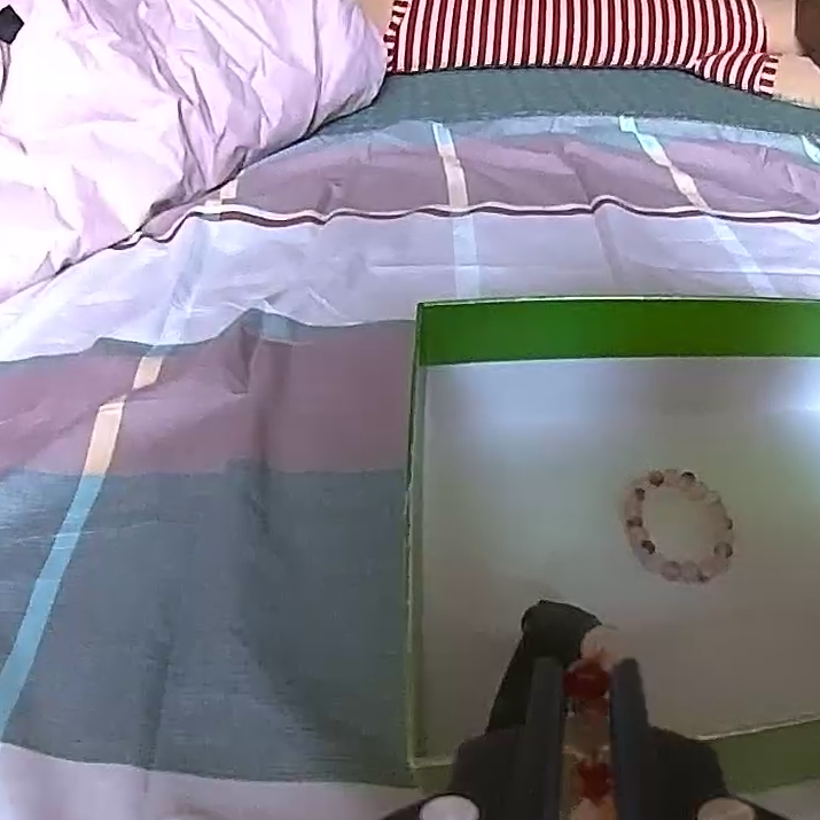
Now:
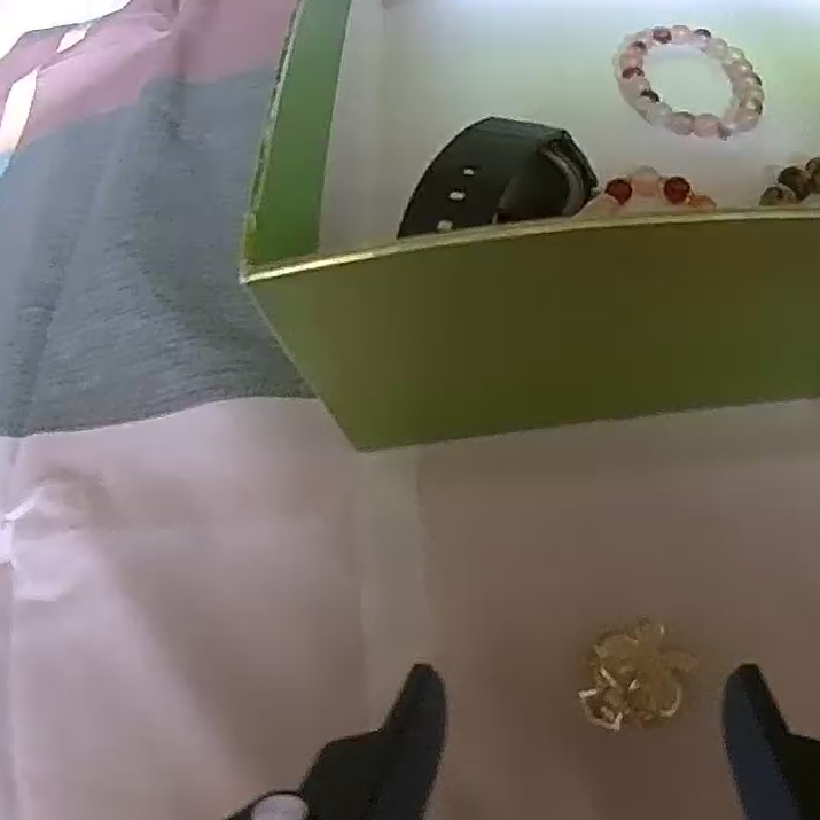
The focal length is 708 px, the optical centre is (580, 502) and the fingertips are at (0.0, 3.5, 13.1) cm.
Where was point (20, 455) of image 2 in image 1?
[152, 786]
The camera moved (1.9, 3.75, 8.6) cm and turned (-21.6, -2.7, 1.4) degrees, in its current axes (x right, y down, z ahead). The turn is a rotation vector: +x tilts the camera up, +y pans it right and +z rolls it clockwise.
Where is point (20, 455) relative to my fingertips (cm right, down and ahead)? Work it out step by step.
Match in image 1: (152, 786)
Lens distortion: too large to triangulate
Depth ≈ 16.3 cm
Right of the camera ≈ -16.9 cm
Down from the camera ≈ -1.4 cm
From the fingertips = (right, down, depth) − fingertips = (-16.9, -1.4, 16.3) − (0.0, 3.5, 13.1) = (-16.9, -4.9, 3.2) cm
Between the fingers? no
